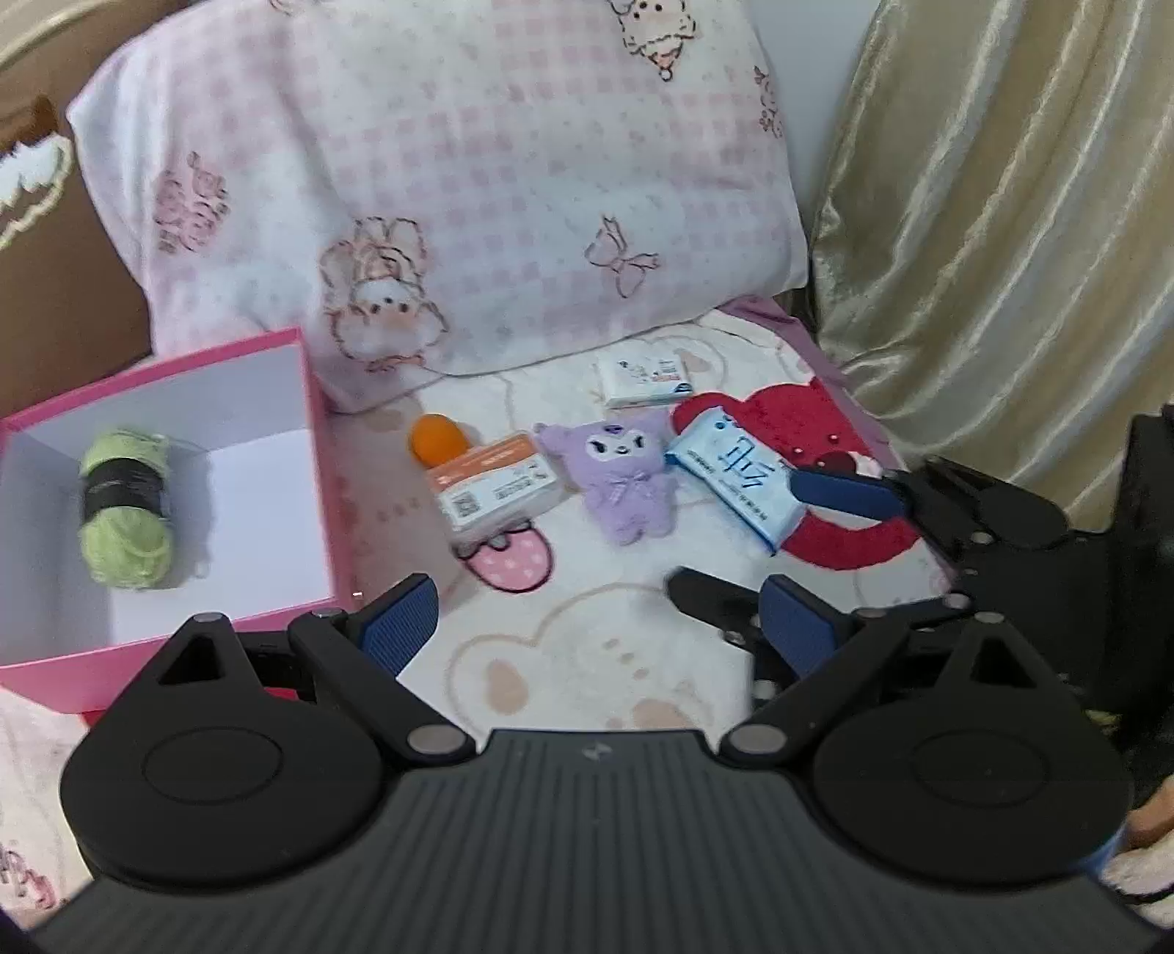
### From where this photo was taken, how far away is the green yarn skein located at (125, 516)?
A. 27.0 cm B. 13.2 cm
A

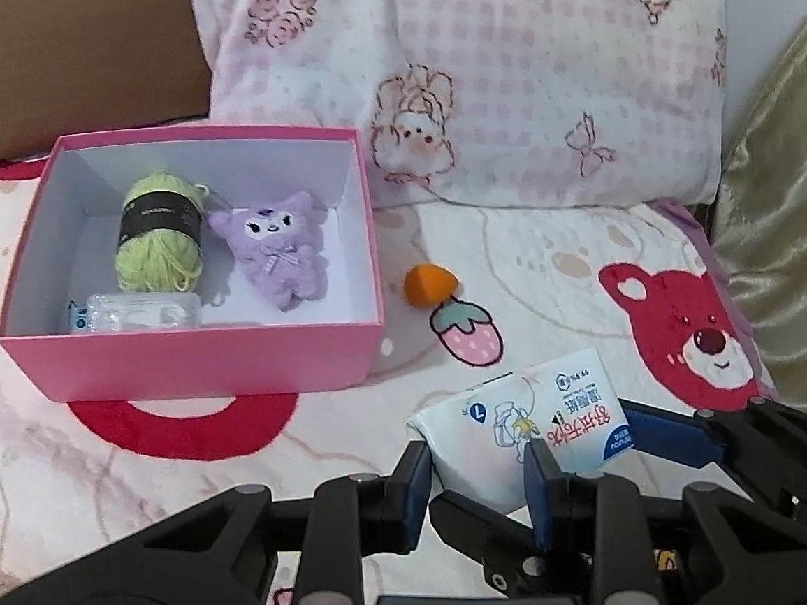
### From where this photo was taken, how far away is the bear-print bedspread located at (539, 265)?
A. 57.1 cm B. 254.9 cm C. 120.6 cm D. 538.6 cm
A

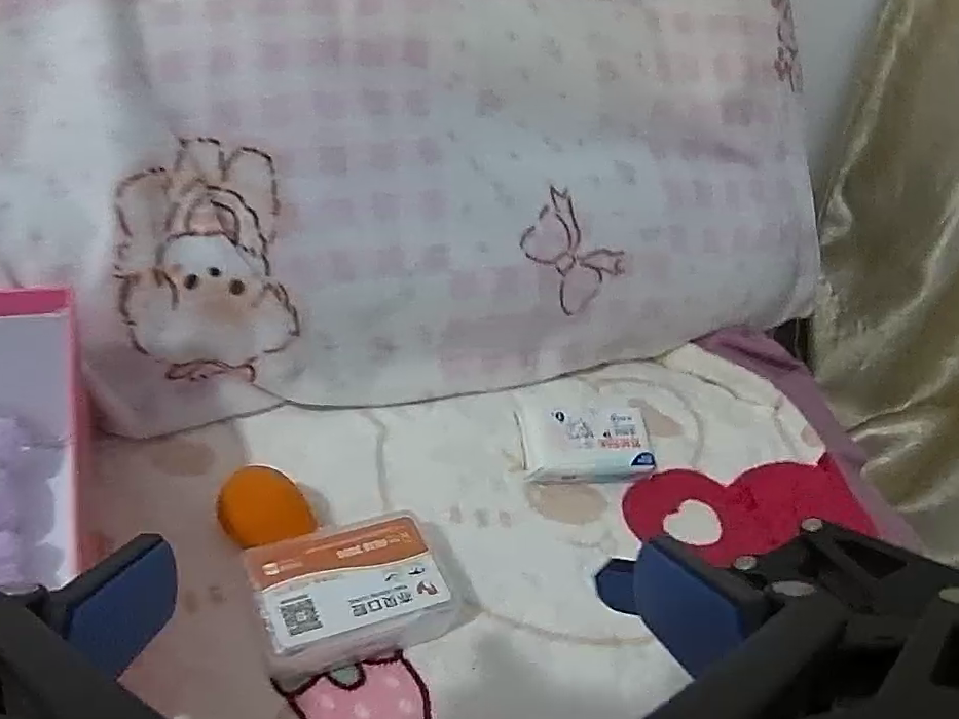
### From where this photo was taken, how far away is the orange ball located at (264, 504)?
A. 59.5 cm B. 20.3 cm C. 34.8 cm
C

